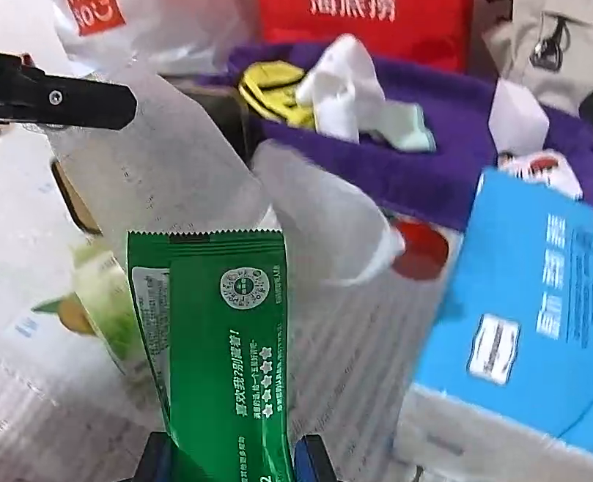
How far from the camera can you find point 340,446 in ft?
0.571

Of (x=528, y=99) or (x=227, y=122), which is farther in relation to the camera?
(x=528, y=99)

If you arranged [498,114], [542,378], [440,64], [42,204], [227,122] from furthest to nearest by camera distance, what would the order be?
[440,64], [498,114], [42,204], [227,122], [542,378]

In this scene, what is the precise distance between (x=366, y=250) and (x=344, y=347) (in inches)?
2.17

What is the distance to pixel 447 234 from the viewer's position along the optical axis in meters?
0.282

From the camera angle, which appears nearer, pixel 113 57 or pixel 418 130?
pixel 418 130

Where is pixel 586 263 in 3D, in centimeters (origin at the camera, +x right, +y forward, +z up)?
(13.1, 17.4, -0.3)

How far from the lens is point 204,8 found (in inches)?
18.32

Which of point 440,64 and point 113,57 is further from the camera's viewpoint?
point 113,57

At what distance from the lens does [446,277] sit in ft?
0.828

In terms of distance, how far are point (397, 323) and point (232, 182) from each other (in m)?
0.109

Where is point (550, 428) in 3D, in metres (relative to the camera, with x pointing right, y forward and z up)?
(0.085, 0.120, -0.055)

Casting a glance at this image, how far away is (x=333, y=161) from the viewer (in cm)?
30.6

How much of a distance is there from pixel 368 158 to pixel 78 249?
187 mm

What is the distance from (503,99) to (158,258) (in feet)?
1.136

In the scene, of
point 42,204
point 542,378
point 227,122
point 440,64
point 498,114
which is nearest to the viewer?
point 542,378

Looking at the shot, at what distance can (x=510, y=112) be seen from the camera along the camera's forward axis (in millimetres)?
332

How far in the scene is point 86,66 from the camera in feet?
1.737

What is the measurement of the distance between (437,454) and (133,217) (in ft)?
0.497

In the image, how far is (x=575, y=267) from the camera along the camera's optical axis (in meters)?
0.172

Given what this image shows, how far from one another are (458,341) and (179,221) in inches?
4.59

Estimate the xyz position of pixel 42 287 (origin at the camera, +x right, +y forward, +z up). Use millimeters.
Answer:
(-160, 253, -24)

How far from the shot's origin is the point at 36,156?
1.319 ft
